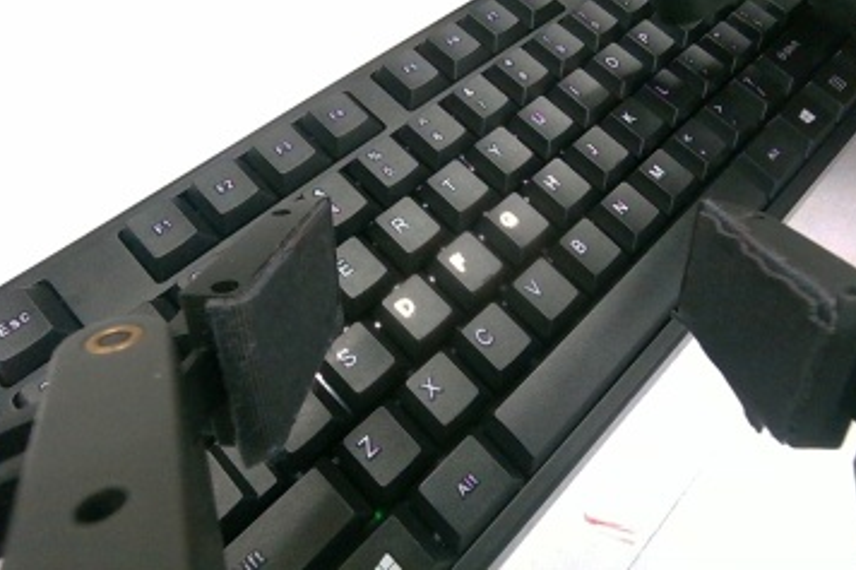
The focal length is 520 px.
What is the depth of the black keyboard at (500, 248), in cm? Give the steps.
Real size ≈ 12.8 cm
Edges: (382, 56), (607, 423)
Apparent size = √((607 - 382)² + (423 - 56)²) = 430 px
Depth = focal length · real size / apparent size = 520 · 12.8 / 430 = 15.5 cm
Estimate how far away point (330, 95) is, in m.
0.159
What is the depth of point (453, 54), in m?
0.166
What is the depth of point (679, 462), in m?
0.142
